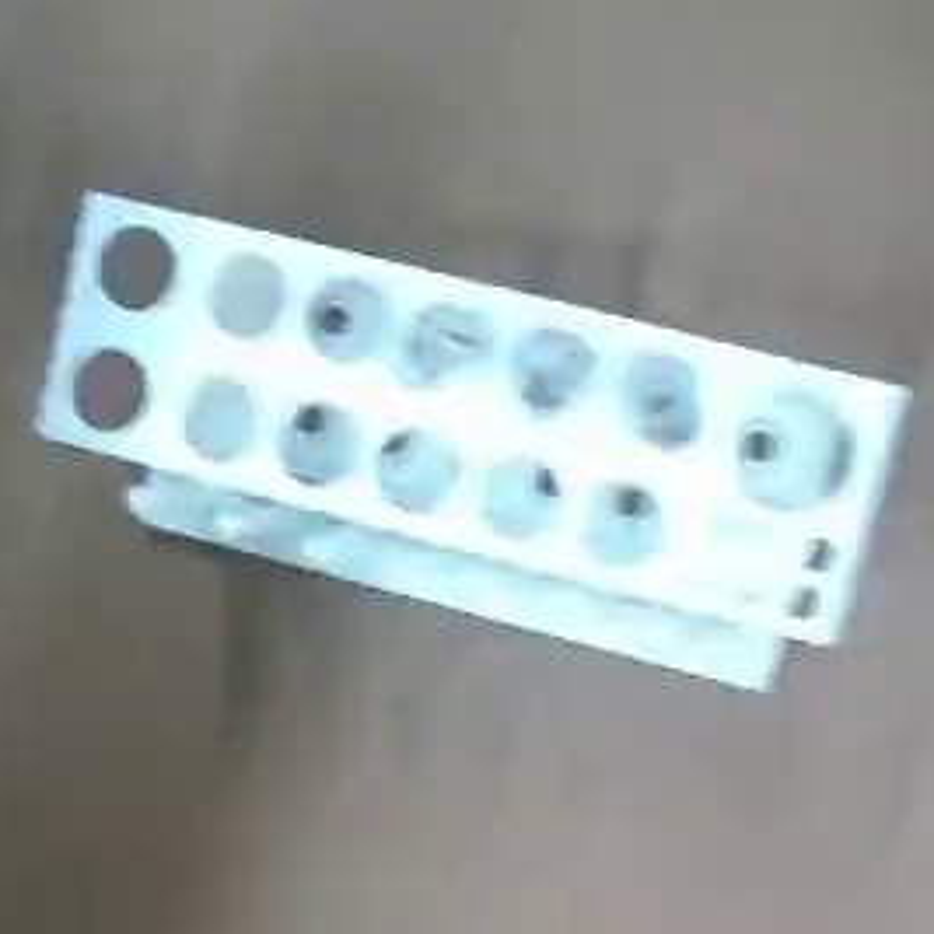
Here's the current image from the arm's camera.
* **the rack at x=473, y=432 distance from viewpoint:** 14 inches
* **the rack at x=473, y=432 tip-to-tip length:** 9 inches
